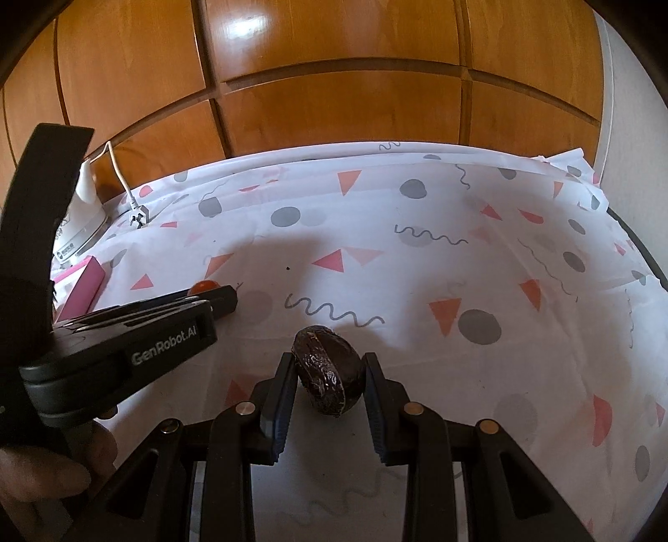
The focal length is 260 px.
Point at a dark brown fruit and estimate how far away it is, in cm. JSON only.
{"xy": [330, 369], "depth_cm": 9.7}
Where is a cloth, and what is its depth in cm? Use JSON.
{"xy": [488, 277], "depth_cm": 17.0}
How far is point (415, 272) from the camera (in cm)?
18.3
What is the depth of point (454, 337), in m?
0.140
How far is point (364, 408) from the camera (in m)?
0.119
